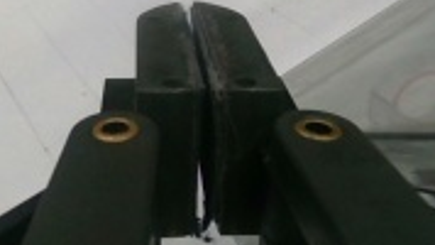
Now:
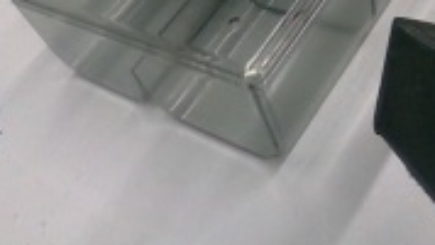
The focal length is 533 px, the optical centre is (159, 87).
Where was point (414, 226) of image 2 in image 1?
out of view
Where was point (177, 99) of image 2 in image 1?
out of view
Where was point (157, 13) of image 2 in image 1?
hidden
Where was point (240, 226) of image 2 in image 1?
out of view
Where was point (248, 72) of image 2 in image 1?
out of view
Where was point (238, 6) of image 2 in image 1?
out of view
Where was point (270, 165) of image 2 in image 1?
out of view
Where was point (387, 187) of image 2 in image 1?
out of view
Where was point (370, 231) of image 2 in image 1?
out of view
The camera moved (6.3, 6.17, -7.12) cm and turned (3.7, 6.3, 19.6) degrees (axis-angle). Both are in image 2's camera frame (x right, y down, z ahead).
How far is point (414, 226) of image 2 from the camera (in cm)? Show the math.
In image 1: out of view, so can't triangulate
Depth ≈ 14.7 cm
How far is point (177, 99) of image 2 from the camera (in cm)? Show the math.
In image 1: out of view, so can't triangulate
Depth ≈ 19.7 cm
